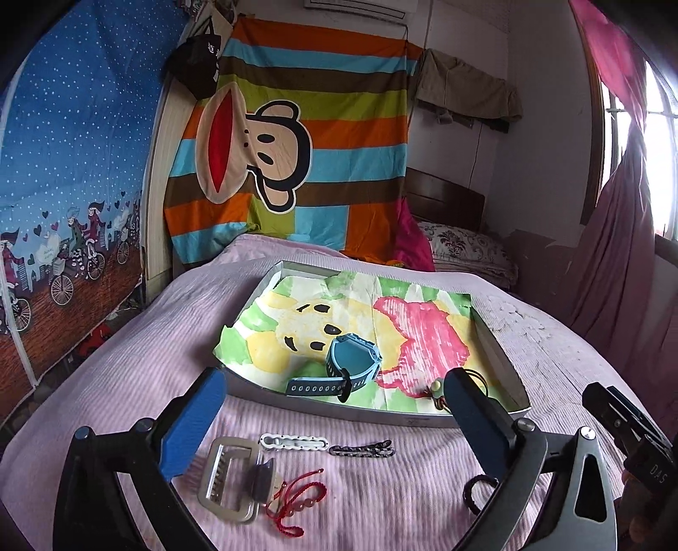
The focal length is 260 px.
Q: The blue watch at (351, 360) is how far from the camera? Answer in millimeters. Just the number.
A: 257
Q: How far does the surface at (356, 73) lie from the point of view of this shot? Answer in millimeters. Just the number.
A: 1187
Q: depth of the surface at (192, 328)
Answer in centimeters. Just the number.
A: 25.8
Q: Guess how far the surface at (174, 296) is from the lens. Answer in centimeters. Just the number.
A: 37.2
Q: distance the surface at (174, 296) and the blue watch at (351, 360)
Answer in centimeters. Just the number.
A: 31.1
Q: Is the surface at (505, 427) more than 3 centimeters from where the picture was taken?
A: Yes.
